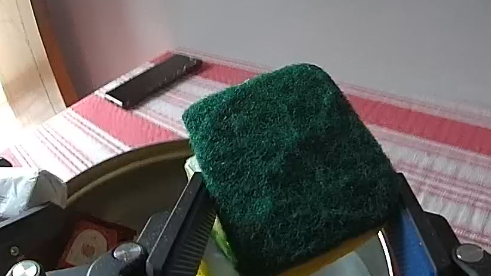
* **width (the green-topped yellow sponge):** 5.5 cm
* **the green-topped yellow sponge depth:** 11.1 cm
